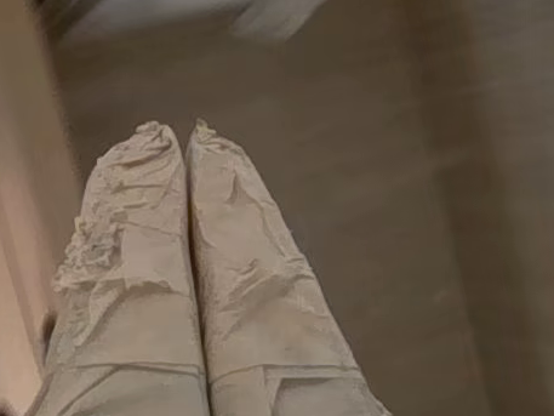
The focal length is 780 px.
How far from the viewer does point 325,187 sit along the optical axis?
1.48m

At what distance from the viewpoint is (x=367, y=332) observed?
1531 mm

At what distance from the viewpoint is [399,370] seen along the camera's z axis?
156.8 cm

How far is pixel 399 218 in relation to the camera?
1.55 meters
